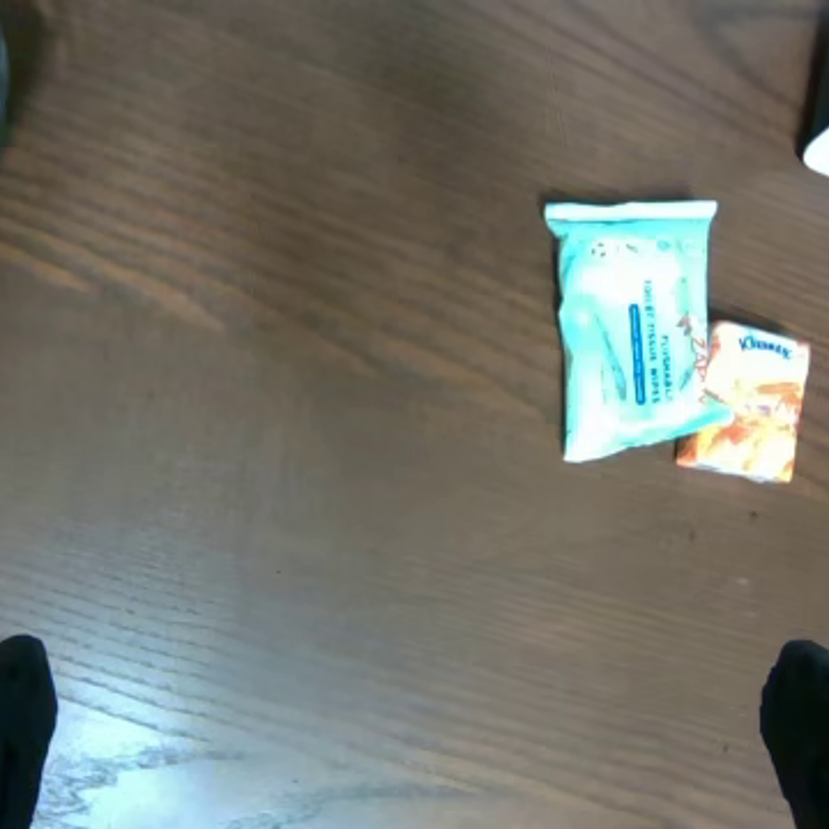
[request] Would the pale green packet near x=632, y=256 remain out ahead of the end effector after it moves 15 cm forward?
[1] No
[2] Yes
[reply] [2]
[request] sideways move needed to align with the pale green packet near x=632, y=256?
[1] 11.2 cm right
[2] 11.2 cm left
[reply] [1]
